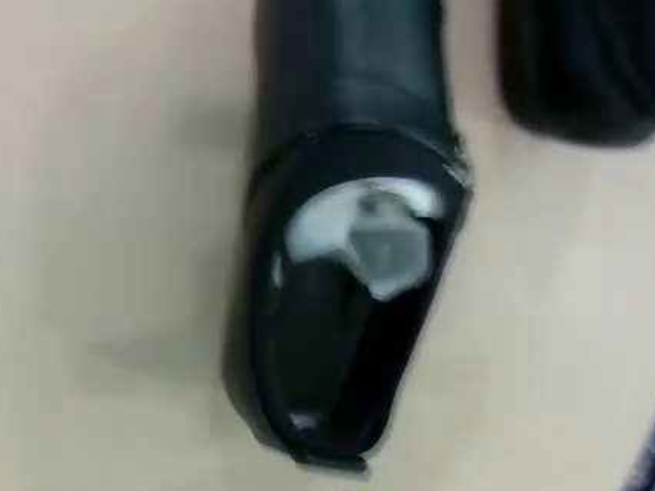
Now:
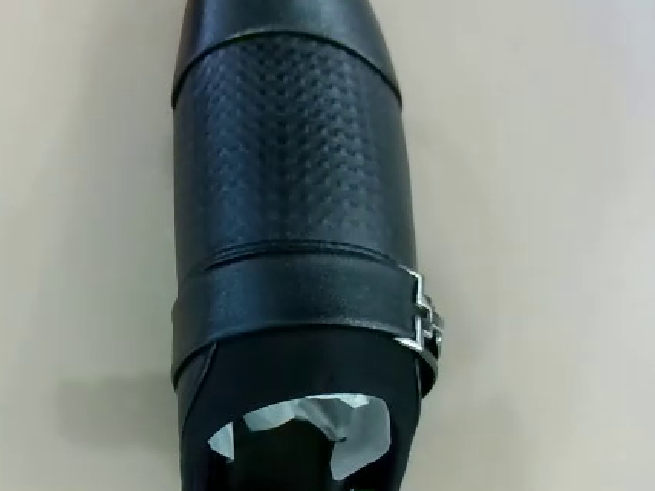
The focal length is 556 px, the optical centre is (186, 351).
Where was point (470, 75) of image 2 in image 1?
out of view
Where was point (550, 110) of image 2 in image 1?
[28, 62]
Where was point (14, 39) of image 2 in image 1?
out of view
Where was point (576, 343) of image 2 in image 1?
[71, 295]
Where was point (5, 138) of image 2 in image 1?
out of view
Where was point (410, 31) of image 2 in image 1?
out of view
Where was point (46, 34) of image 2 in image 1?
out of view
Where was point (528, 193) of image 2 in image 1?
out of view
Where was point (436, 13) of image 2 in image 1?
out of view
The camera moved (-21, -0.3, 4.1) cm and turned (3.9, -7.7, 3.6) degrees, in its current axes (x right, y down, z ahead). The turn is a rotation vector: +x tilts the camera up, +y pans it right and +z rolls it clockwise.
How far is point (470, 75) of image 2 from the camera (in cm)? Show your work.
In image 1: out of view, so can't triangulate
Estimated depth ≈ 19.2 cm
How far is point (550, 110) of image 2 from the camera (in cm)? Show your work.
In image 1: (28, 62)
Lens distortion: too large to triangulate
Estimated depth ≈ 19.3 cm
